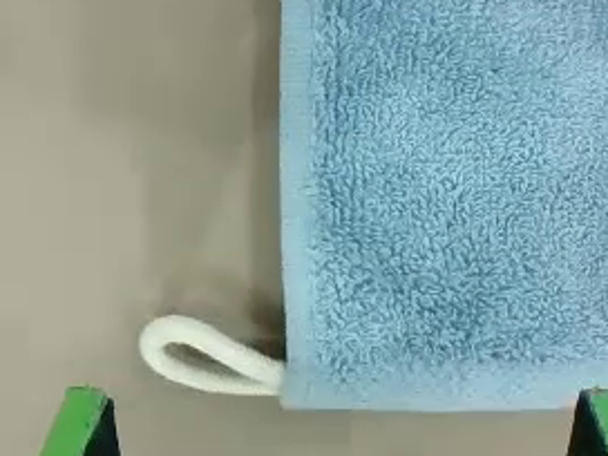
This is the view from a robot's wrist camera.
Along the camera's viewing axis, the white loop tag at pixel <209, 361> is 17.6 centimetres out.
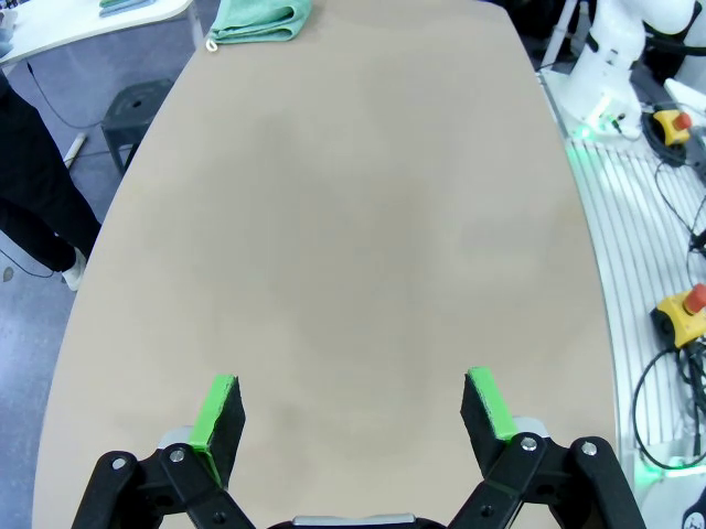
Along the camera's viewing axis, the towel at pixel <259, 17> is 60.6 centimetres out.
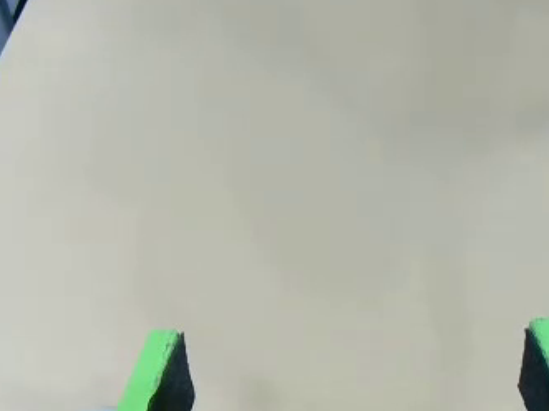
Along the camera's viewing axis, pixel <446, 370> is 33.9 centimetres out.
